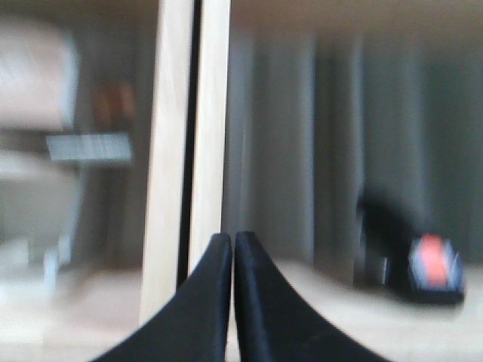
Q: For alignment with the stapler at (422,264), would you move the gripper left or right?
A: right
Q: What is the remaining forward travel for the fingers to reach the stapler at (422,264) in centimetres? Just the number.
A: 13.1
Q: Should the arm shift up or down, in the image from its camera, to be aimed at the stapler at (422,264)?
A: down
